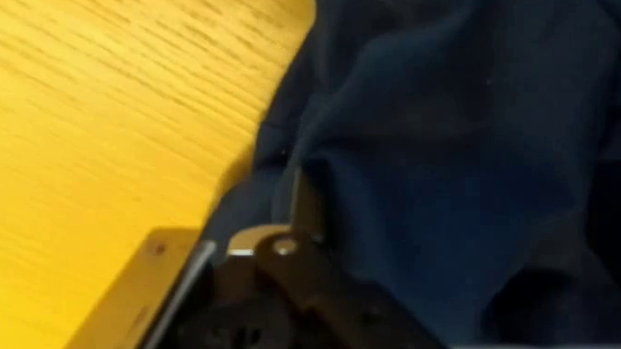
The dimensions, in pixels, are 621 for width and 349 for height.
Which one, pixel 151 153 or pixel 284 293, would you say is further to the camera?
pixel 151 153

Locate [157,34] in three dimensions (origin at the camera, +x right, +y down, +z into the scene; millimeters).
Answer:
(-42, -39, 188)

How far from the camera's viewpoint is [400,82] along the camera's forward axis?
16.5 centimetres

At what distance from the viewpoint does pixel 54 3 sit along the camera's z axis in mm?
183

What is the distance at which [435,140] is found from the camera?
0.174 m

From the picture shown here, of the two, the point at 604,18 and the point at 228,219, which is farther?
the point at 228,219

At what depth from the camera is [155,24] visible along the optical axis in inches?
7.32

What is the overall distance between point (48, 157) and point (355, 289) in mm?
142

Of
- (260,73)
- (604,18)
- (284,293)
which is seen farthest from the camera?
(260,73)

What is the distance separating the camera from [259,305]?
0.116 meters

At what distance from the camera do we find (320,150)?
0.171 metres

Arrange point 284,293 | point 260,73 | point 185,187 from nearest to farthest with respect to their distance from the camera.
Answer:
point 284,293 < point 260,73 < point 185,187

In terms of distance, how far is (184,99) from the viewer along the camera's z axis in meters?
0.200

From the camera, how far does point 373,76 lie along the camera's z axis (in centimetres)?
16.4

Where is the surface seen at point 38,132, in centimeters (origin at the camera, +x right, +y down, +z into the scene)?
(-8.1, -1.3, 20.7)

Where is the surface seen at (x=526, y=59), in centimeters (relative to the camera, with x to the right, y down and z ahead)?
(5.6, -3.0, 17.0)

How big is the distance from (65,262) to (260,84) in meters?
0.098

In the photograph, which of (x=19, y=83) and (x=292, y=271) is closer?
(x=292, y=271)

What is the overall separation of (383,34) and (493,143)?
0.041 meters

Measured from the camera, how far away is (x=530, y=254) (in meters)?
0.185

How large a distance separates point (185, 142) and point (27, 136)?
0.047 m

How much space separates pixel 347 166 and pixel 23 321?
0.152 m

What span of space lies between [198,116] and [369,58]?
0.207ft
